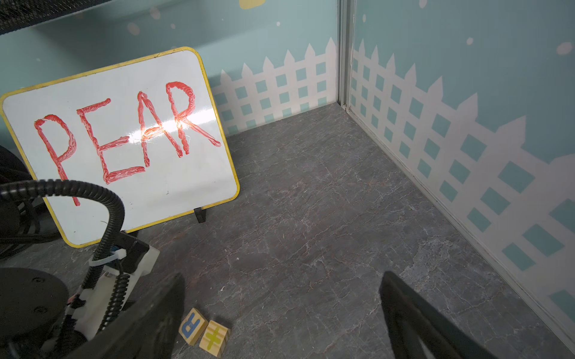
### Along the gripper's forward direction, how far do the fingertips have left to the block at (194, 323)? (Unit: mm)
The approach depth from the fingertips to the block at (194, 323) is about 104 mm.

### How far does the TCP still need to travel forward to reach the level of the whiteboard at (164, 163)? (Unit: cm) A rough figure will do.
In the gripper's forward direction, the gap from the tips to the whiteboard at (164, 163) measures 30 cm.

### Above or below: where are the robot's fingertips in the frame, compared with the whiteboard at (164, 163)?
In the frame, the robot's fingertips are below the whiteboard at (164, 163).

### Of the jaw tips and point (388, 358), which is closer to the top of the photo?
The jaw tips are nearer the top of the photo than point (388, 358).

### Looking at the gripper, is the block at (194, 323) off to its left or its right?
Relative to my fingers, the block at (194, 323) is on my left.

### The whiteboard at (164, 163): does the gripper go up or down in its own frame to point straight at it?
For pointing at the whiteboard at (164, 163), the required vertical shift in the end effector's frame is down.

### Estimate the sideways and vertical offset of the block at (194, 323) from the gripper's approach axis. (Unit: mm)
The in-plane displacement from the gripper axis to the block at (194, 323) amounts to 127 mm left and 219 mm down.

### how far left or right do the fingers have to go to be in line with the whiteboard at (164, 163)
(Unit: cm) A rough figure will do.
For the fingers to line up with the whiteboard at (164, 163), the hand should shift 23 cm left.

